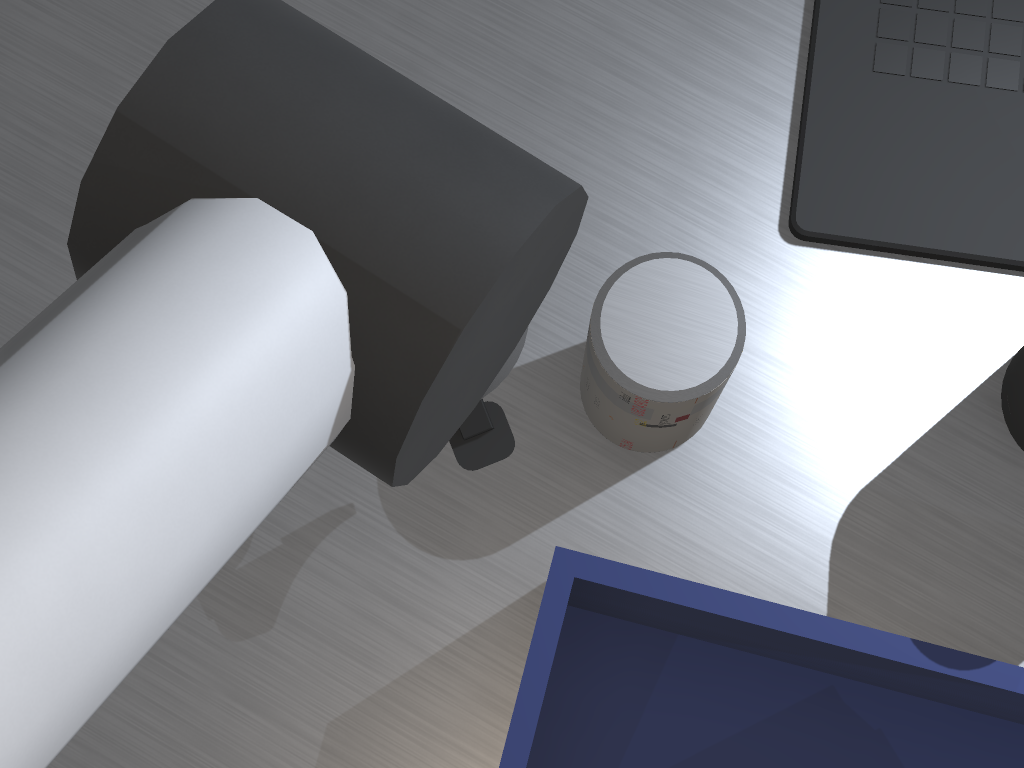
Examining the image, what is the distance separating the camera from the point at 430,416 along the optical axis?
1.522ft

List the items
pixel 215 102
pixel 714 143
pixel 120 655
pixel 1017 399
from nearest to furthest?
pixel 120 655 < pixel 215 102 < pixel 1017 399 < pixel 714 143

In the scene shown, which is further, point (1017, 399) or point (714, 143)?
point (714, 143)

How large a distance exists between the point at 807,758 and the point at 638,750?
0.079 meters

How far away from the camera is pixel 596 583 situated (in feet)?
2.244

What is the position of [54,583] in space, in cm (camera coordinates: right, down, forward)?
(-10.1, 4.4, 36.8)

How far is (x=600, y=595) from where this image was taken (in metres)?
0.722

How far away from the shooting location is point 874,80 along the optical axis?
33.34 inches

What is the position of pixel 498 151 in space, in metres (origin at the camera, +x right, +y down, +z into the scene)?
(-0.004, -0.064, 0.463)

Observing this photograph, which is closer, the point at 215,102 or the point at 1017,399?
the point at 215,102

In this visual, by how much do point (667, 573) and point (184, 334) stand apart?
1.430ft

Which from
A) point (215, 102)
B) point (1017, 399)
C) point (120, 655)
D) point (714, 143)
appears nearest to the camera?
point (120, 655)

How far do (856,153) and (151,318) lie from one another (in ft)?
1.679

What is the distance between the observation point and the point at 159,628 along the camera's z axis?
40.0 centimetres

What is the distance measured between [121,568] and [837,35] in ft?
1.899

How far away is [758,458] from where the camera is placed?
815mm

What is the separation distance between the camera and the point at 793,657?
0.761m

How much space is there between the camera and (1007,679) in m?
0.673

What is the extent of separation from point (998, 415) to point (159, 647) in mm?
421

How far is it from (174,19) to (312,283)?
480 mm

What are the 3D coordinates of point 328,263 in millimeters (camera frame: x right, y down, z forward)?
(-48, -32, 438)

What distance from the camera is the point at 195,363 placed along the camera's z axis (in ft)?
1.330
